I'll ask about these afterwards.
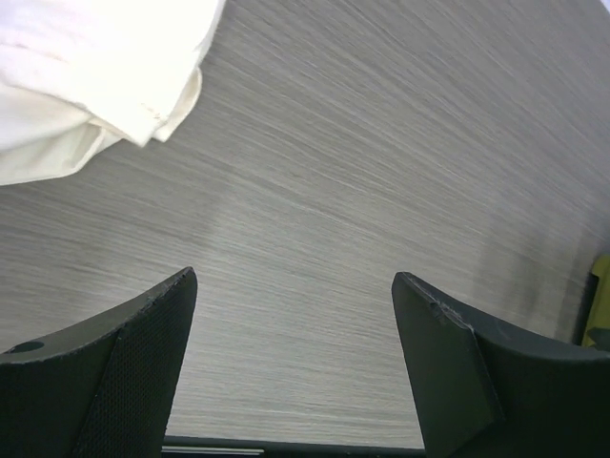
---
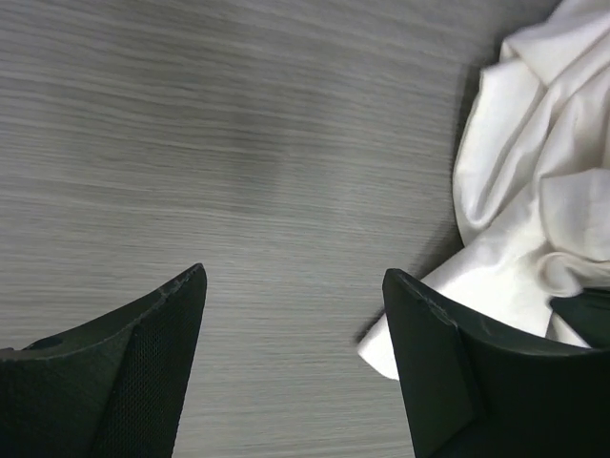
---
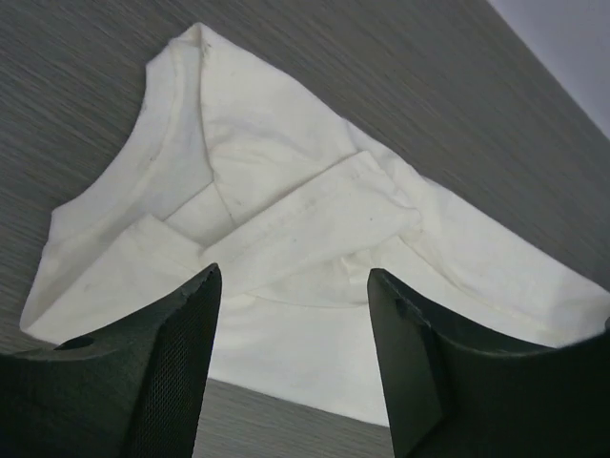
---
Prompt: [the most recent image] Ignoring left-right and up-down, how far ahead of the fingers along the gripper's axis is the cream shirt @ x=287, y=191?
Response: about 0.160 m

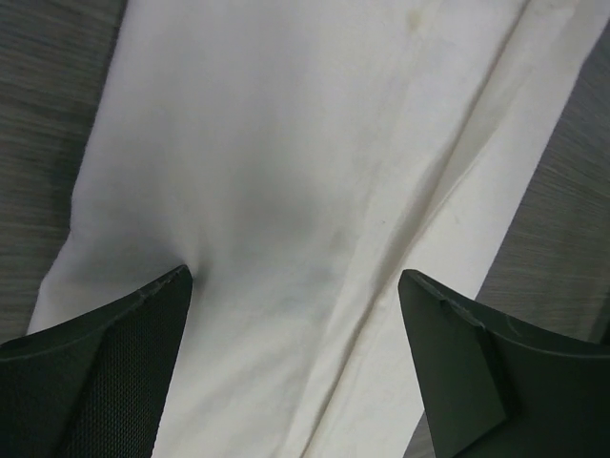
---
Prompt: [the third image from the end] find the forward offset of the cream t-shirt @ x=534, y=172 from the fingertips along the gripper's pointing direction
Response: about 0.106 m

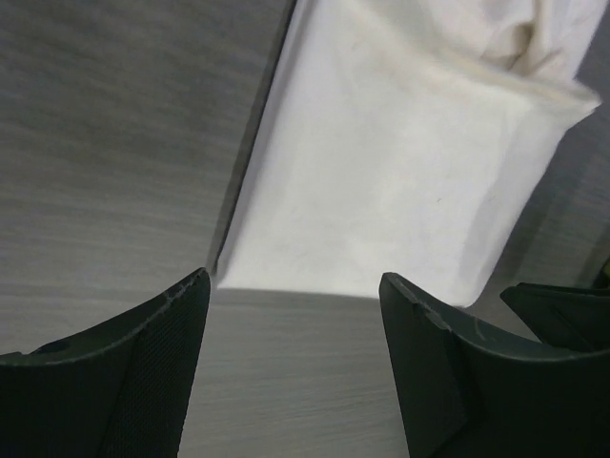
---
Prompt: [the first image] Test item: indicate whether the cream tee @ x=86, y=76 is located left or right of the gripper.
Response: left

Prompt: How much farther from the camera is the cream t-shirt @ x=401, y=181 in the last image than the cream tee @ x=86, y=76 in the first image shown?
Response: 0.069 m

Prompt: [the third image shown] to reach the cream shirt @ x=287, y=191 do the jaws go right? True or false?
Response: false

